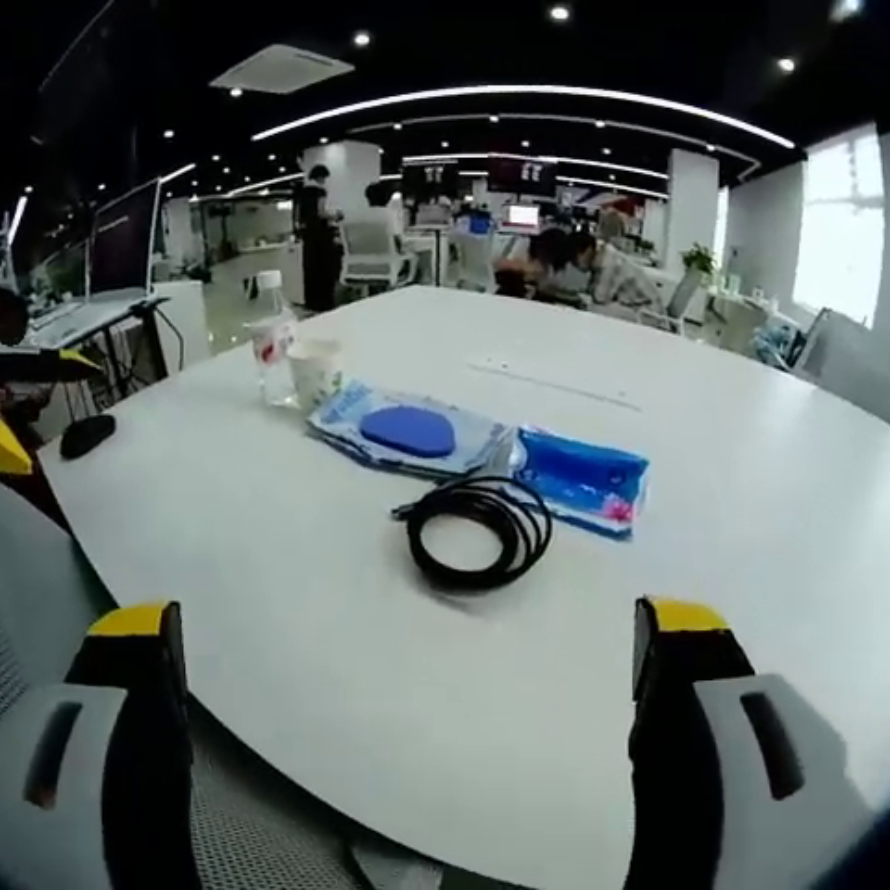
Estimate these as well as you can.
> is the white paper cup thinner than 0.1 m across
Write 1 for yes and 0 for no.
1
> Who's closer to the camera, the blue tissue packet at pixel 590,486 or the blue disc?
The blue tissue packet
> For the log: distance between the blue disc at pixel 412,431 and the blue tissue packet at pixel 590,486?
0.196 m
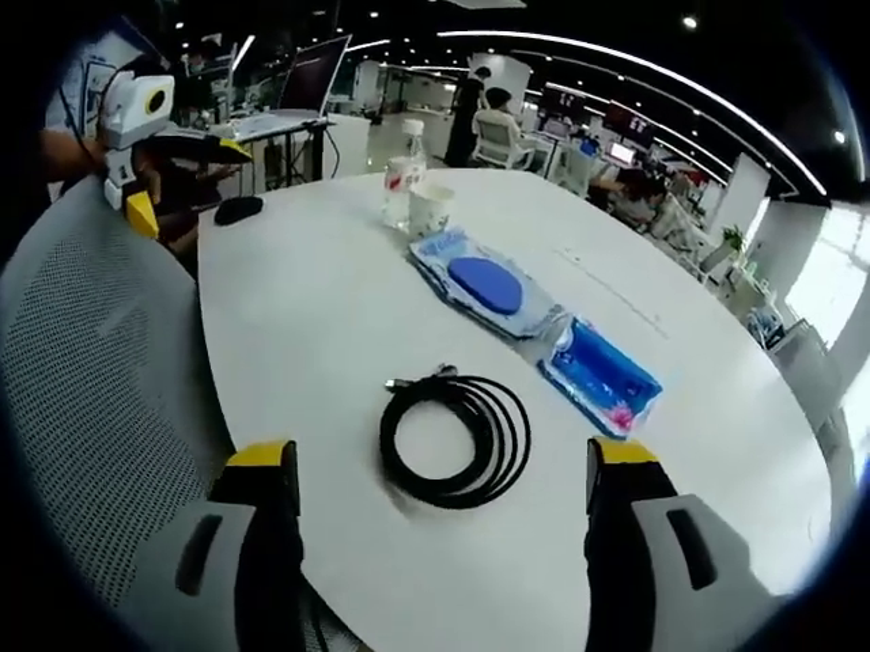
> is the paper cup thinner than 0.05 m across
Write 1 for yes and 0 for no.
0
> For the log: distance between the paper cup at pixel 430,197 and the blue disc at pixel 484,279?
0.152 m
